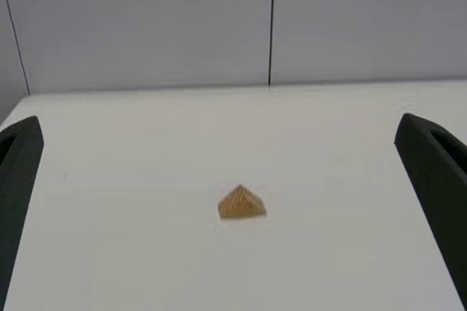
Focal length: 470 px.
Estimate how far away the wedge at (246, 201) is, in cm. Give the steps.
Real span ~ 4.5 cm
Edges: (219, 203), (262, 201)
Span in pixels = sqrt((262 - 219)**2 + (203 - 201)**2) = 43 px
Depth = focal length * real span / span in pixels = 470 * 4.5 / 43 = 49.2 cm
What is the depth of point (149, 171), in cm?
56.2
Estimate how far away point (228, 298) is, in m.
0.394
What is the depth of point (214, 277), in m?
0.416
